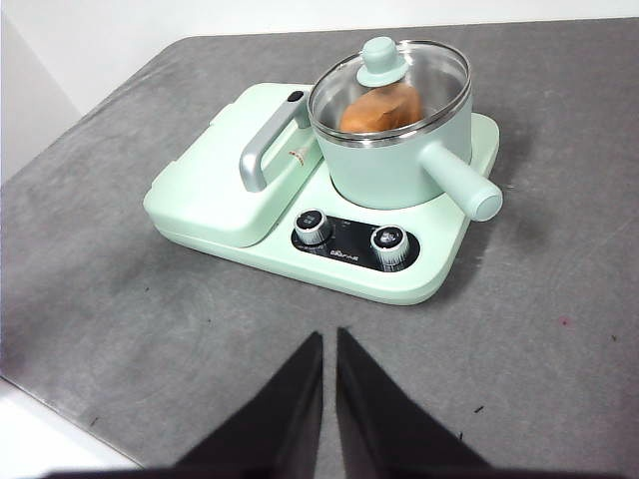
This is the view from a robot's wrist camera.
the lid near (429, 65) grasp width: 89 mm.
